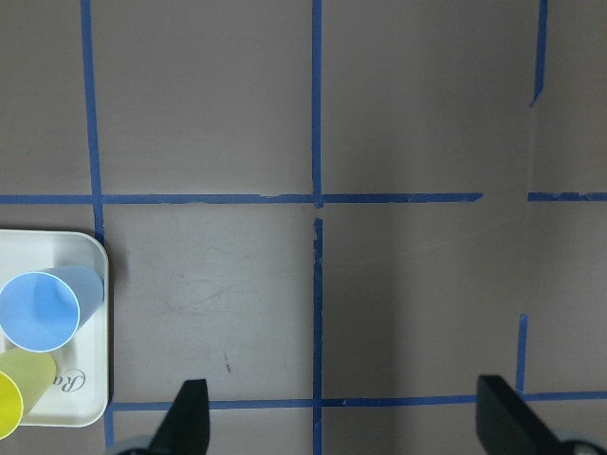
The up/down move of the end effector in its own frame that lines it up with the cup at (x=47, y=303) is 6 centimeters down.
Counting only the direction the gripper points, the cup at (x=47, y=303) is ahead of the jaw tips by 30 centimeters.
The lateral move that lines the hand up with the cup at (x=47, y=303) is 29 centimeters left.
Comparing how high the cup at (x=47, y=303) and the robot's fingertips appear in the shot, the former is higher.
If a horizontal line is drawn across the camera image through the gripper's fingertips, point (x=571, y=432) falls below it.
